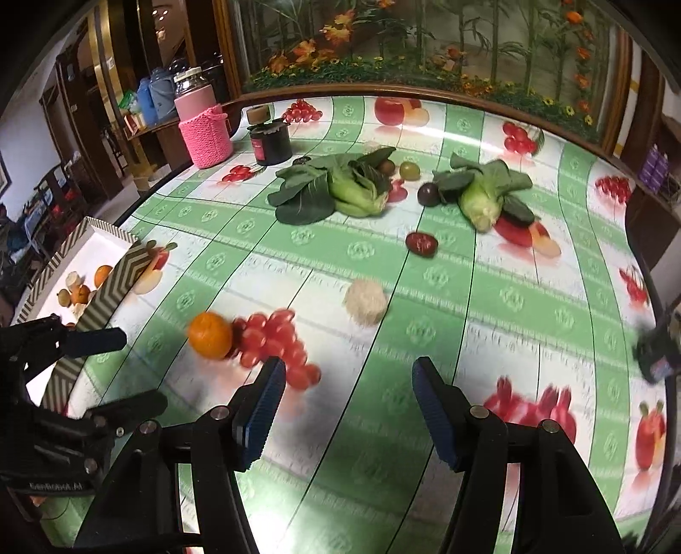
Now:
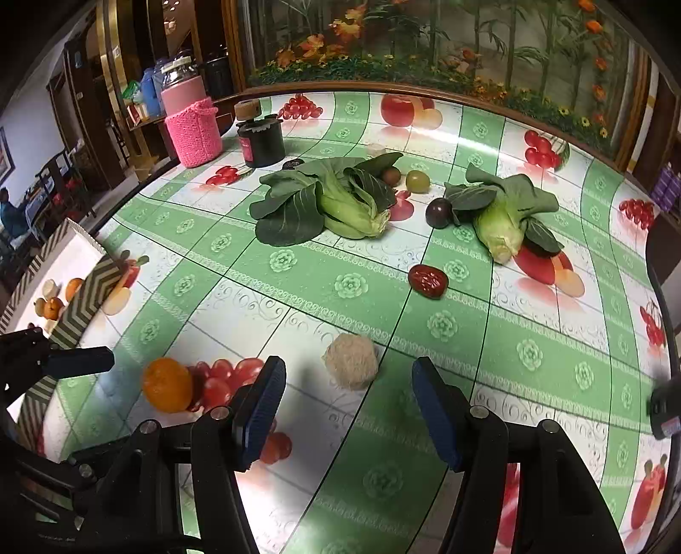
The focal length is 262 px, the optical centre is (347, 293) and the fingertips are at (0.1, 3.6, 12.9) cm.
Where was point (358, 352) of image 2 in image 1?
[371, 292]
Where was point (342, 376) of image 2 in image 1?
[360, 310]
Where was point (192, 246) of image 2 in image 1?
[218, 230]
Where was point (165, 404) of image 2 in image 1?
[208, 350]
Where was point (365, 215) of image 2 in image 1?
[368, 197]
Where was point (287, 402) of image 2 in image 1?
[315, 341]
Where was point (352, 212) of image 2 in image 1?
[357, 195]
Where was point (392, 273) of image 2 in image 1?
[392, 240]
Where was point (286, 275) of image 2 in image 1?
[306, 247]
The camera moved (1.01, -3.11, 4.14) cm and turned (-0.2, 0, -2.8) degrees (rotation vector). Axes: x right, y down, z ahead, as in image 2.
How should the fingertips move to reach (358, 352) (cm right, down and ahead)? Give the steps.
In image 1: (371, 292)
Lens distortion: small
Corrected for the turn = (371, 292) rotated by (0.2, 0, 2.8) degrees = (371, 292)
Parallax in y = 292 - 352 = -60 px
Pixels from centre = 292 - 293 = -1 px
Depth = (focal length · move down - pixels from centre · move ahead) / parallax = (262 · (-3.11) - (-1) · 4.14) / (-60) = (-814.82 - (-4.14)) / (-60) = -810.68 / (-60) = 13.5 cm
Right of the camera = (x - centre x) · depth / focal length = (358 - 347) · 13.5 / 262 = 0.6 cm
Down from the camera = (y - centre y) · depth / focal length = (352 - 293) · 13.5 / 262 = 3.0 cm
From the fingertips = (right, down, depth) - fingertips = (0.6, 3.0, 13.5) - (0.1, 3.6, 12.9) = (0.5, -0.6, 0.6) cm
If I closed now, would that point be between the fingertips? maybe
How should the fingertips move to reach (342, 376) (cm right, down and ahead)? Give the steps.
In image 1: (360, 310)
Lens distortion: small
Corrected for the turn = (360, 310) rotated by (0.2, 0, 2.8) degrees = (359, 310)
Parallax in y = 310 - 376 = -66 px
Pixels from centre = 310 - 293 = 17 px
Depth = (focal length · move down - pixels from centre · move ahead) / parallax = (262 · (-3.11) - 17 · 4.14) / (-66) = (-814.82 - 70.38) / (-66) = -885.2 / (-66) = 13.4 cm
Right of the camera ≈ -0.3 cm
Down from the camera ≈ 4.4 cm
From the fingertips = (right, down, depth) - fingertips = (-0.3, 4.4, 13.4) - (0.1, 3.6, 12.9) = (-0.4, 0.8, 0.5) cm
If I closed now, would that point be between the fingertips? yes
